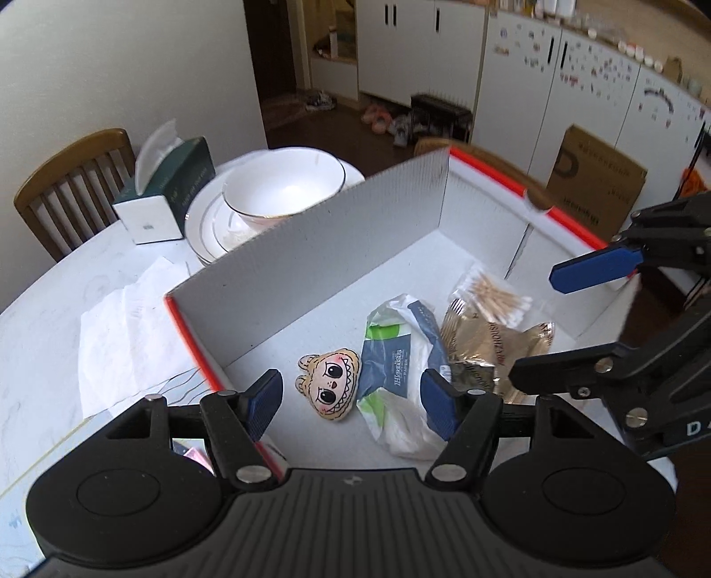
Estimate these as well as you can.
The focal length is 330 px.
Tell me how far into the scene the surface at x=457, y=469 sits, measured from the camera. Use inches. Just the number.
2.4
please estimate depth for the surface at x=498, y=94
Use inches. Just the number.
55.8
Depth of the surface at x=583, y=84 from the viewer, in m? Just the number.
1.021
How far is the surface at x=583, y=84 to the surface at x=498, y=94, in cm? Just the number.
50.2
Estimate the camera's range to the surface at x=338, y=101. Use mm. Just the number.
2435
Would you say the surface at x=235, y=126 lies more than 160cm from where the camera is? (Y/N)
N
